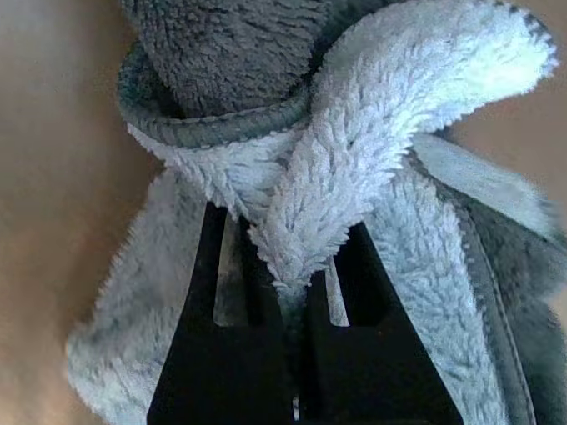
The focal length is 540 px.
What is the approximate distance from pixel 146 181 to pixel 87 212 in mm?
17

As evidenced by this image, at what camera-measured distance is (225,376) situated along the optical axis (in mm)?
78

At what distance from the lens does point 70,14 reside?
0.409 ft

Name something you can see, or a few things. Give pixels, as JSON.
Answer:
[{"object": "cloth", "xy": [353, 106]}]

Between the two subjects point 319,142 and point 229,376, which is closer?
point 229,376

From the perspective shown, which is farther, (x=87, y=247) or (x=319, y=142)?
(x=87, y=247)

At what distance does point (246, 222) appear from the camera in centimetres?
10.7

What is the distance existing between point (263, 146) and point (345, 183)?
0.017 m

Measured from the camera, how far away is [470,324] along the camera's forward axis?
0.128 m

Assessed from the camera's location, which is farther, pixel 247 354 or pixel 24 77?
pixel 24 77

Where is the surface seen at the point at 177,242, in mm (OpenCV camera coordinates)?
(-25, 7, 127)

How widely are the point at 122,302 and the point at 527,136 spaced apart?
0.166m

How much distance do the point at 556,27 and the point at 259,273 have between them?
17.7 centimetres

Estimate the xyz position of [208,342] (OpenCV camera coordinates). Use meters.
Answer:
(-0.012, 0.020, 0.082)

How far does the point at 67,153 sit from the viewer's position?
129 mm

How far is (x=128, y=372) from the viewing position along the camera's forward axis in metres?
0.122

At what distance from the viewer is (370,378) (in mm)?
80

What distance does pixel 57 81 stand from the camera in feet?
0.413
